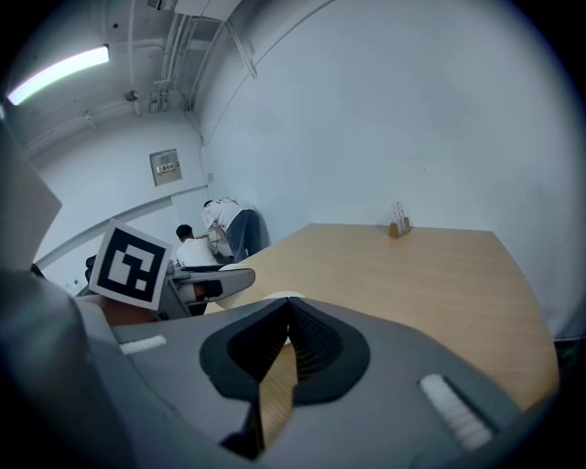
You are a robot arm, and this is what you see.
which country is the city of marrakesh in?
marrakesh is in morocco.
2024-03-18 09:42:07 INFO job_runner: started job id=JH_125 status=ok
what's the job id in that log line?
JH_125
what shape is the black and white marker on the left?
it's square.
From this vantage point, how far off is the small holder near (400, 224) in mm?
Around 463 mm
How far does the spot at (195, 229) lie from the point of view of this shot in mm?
Around 1943 mm
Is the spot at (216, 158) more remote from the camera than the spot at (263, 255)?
Yes
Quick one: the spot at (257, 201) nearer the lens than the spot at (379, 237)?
No
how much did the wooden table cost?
can't tell from the photo
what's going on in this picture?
a gripper is in front of a light wooden table with a small brown stand on it, in a white-walled room with two people in the background.
